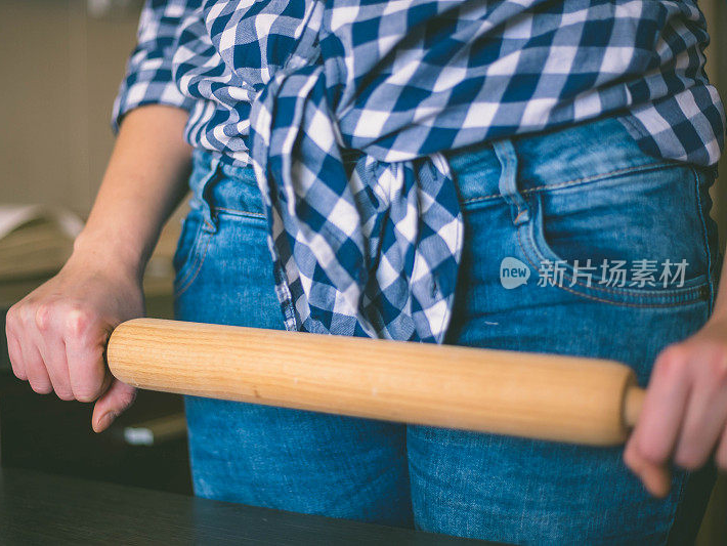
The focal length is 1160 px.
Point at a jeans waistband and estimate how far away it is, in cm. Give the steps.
Pixel: (473, 166)
Edges: (195, 186), (666, 162)
Size in pixels = √((666 - 195)² + (186 - 162)²) = 472 px
True size ≈ 28.4 cm
Distance = focal length × true size / size in pixels = 1160 × 28.4 / 472 = 69.8 cm
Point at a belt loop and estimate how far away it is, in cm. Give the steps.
Pixel: (511, 180)
Edges: (501, 140), (521, 222)
Size in pixels = √((521 - 501)² + (222 - 140)²) = 84 px
True size ≈ 5.1 cm
Distance = focal length × true size / size in pixels = 1160 × 5.1 / 84 = 70.4 cm
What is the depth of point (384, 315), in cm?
74.0
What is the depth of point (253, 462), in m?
0.82
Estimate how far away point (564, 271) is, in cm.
68.7
